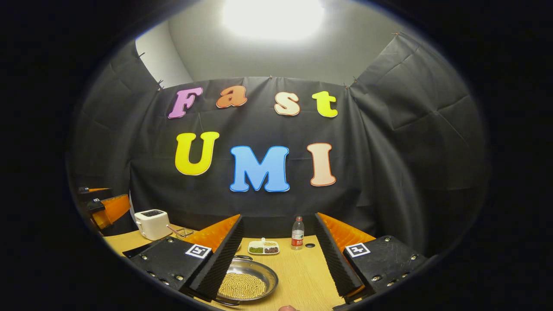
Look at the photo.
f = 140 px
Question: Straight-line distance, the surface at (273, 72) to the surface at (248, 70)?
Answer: 0.47 m

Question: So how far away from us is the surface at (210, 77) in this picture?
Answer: 2.02 m

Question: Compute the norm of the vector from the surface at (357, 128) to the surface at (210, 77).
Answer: 2.67 m

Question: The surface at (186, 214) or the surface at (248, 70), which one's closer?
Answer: The surface at (186, 214)

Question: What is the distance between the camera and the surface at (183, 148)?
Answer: 0.80 m

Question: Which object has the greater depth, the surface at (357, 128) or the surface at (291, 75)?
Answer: The surface at (291, 75)

